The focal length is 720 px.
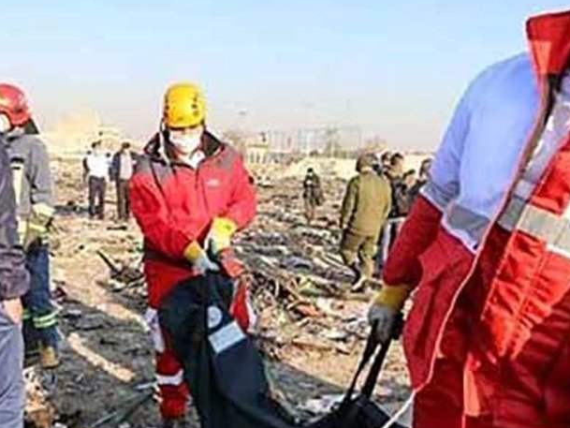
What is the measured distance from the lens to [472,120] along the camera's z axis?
2.04 m

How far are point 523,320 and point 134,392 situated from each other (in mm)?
3710

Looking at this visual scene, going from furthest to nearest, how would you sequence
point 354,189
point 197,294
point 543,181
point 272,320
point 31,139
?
point 354,189, point 272,320, point 31,139, point 197,294, point 543,181

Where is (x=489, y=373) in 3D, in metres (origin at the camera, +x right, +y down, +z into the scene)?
(0.57, 0.45, 1.97)

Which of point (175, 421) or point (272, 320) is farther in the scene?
point (272, 320)

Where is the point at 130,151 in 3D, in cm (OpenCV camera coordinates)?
(-349, -142, 1660)

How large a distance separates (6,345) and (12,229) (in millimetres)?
449

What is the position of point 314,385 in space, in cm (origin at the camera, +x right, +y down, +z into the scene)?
(23, 130, 544)

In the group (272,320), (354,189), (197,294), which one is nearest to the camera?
(197,294)

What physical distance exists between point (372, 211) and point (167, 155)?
18.1ft

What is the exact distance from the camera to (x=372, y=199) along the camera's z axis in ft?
30.0

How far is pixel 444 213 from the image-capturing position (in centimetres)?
221

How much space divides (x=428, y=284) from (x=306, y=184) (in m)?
14.5

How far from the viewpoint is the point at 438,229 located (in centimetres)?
224

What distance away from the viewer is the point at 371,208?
360 inches

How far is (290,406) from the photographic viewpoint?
189 inches

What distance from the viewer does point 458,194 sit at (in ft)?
7.03

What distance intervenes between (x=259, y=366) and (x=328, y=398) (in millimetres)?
1829

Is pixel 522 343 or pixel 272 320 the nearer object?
pixel 522 343

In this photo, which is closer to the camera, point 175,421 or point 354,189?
point 175,421

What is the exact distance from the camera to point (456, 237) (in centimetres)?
204

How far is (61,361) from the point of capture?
5.78 m

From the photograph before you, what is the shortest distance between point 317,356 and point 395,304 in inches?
151
